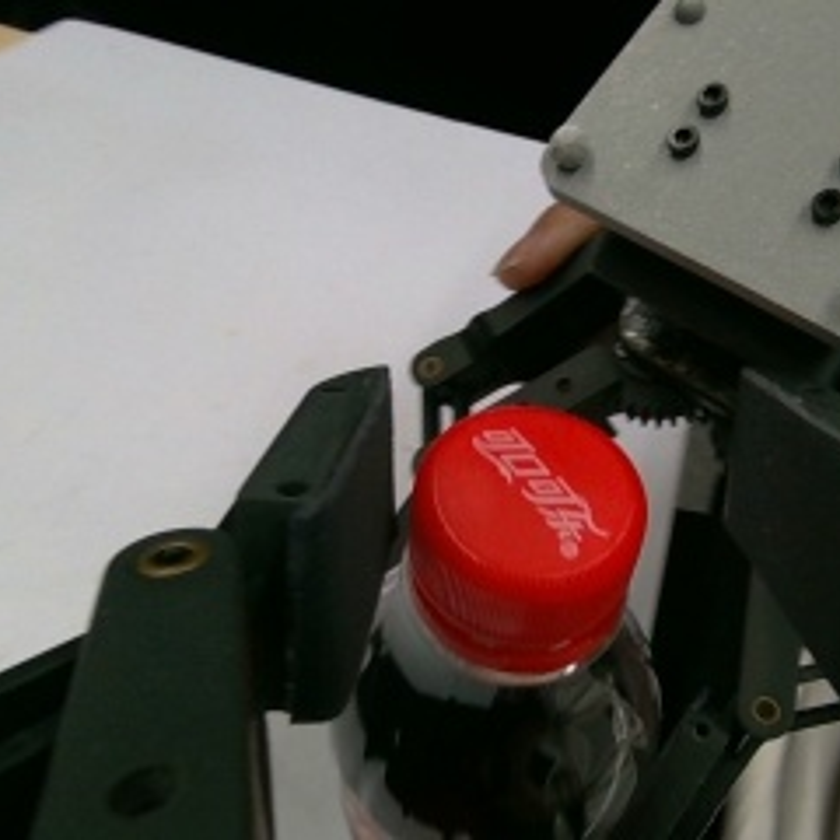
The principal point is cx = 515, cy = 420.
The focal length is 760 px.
[request] Determine the 3D coordinates of the bottle in the camera frame, defined as x forward, y left, z up, and express them in centimeters.
[reply] (11.7, 0.3, -4.7)
